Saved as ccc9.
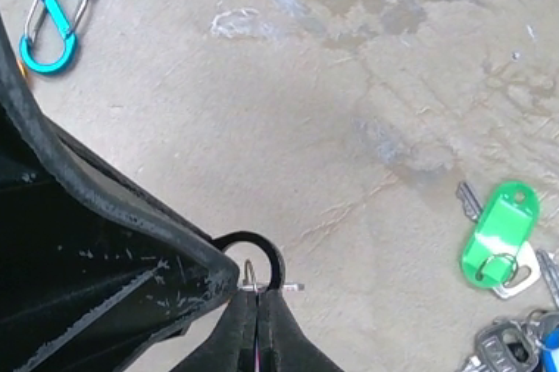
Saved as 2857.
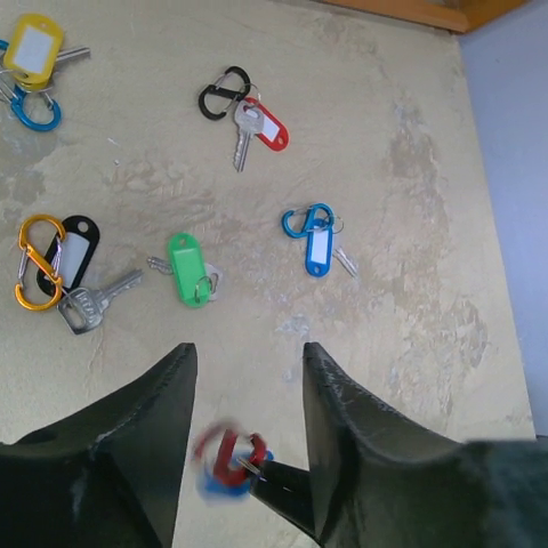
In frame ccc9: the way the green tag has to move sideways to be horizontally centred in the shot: left.
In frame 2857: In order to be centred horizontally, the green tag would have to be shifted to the right.
